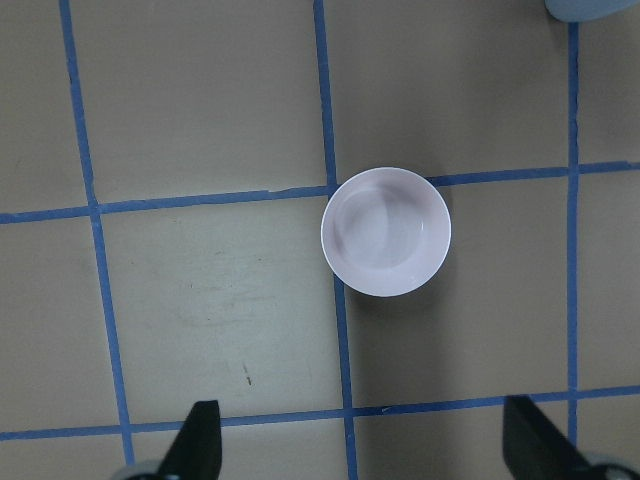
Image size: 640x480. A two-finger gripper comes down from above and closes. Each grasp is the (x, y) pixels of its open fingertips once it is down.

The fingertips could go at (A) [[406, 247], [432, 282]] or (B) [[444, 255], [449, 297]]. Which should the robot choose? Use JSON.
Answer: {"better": "A", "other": "finger_hits_object"}

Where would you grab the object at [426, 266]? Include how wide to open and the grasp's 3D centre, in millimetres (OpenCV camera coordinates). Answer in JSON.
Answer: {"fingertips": [[407, 239], [452, 256]], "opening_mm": 48, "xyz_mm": [106, 6, 457]}

